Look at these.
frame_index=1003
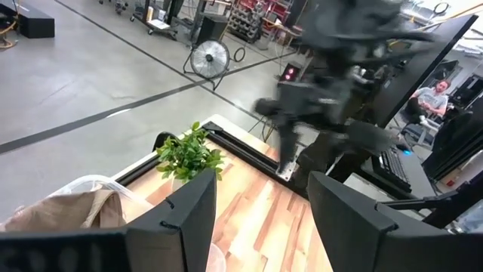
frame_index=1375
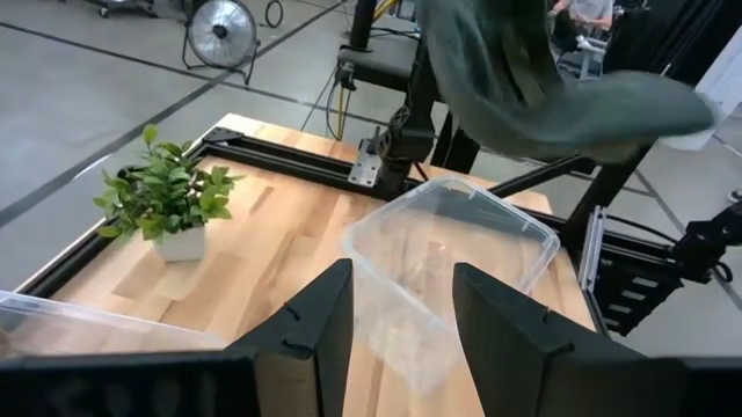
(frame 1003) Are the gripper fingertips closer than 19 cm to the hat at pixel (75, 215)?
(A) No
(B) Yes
A

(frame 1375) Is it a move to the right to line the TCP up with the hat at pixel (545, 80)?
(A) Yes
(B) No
A

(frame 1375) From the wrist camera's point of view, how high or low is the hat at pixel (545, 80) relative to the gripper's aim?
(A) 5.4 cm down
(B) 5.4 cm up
B

